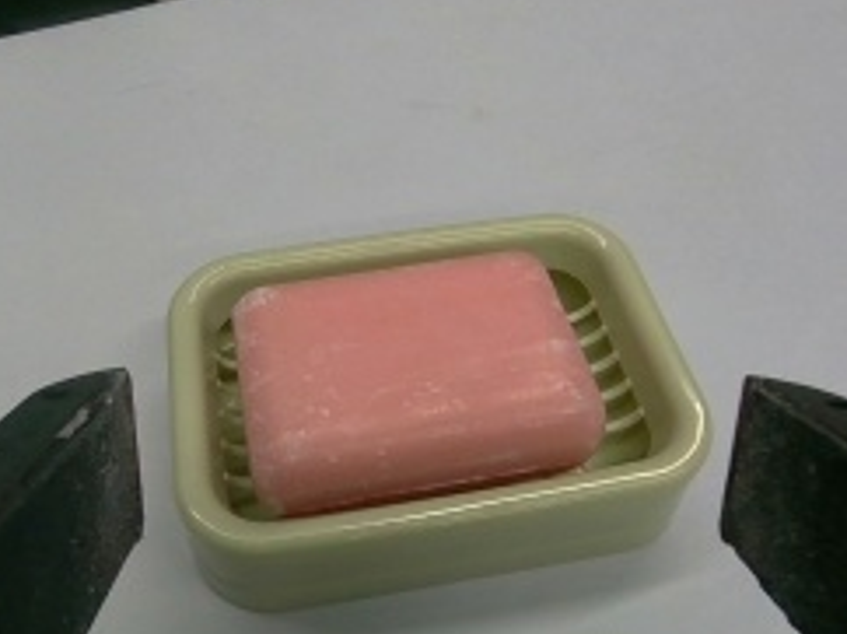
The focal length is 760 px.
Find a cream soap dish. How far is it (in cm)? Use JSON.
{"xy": [439, 537], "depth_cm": 16.1}
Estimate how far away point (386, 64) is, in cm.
30.0
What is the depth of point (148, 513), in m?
0.193
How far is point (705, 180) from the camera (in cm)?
26.3
